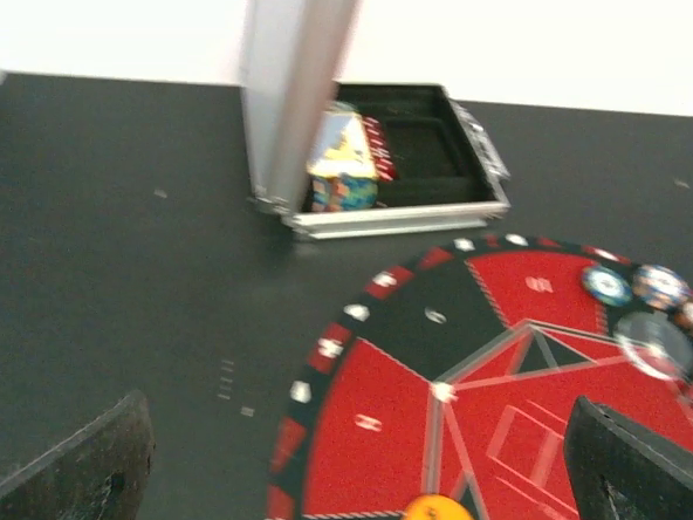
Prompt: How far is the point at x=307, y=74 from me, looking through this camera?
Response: Approx. 28.3 cm

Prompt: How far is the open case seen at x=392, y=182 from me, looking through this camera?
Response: Approx. 45.2 cm

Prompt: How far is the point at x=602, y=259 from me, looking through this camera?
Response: Approx. 45.6 cm

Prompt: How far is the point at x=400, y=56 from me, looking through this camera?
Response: Approx. 53.1 cm

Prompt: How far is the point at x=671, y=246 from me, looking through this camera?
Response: Approx. 48.2 cm

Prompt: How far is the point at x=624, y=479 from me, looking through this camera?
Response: Approx. 7.3 cm

